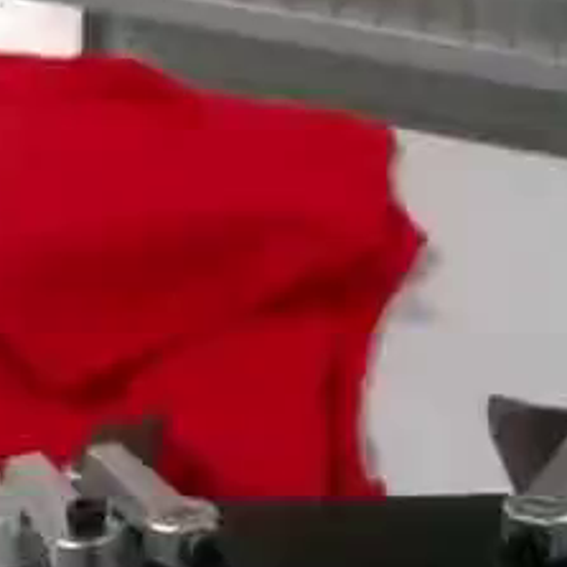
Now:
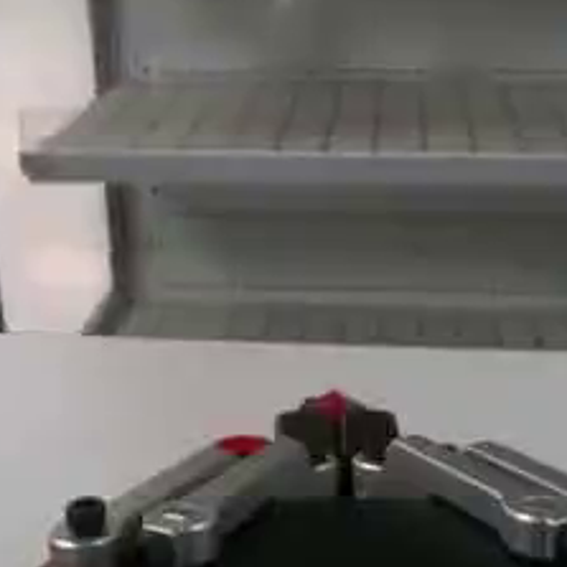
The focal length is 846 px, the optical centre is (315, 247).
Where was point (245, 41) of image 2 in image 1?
out of view
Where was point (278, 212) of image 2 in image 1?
[242, 79]
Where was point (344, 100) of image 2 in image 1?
out of view
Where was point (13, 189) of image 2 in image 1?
out of view
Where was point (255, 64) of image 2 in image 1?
out of view
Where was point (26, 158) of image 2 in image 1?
out of view
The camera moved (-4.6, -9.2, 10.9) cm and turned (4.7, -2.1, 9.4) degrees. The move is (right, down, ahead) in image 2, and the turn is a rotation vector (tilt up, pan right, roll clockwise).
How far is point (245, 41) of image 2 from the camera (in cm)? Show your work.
Match in image 1: out of view, so can't triangulate
Depth by eye ~ 129.0 cm
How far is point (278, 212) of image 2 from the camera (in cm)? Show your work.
Match in image 1: (242, 79)
Lens distortion: small
Corrected for the turn = (242, 79) rotated by (-4.7, 2.1, -9.4) degrees = (253, 162)
Parallax in y = 162 - 212 = -50 px
Pixels from centre = 162 - 247 = -85 px
Depth = (focal length * move down - pixels from centre * move ahead) / parallax = (846 * (-9.2) - (-85) * 10.9) / (-50) = (-7783.2 - (-926.5)) / (-50) = -6856.7 / (-50) = 137.1 cm
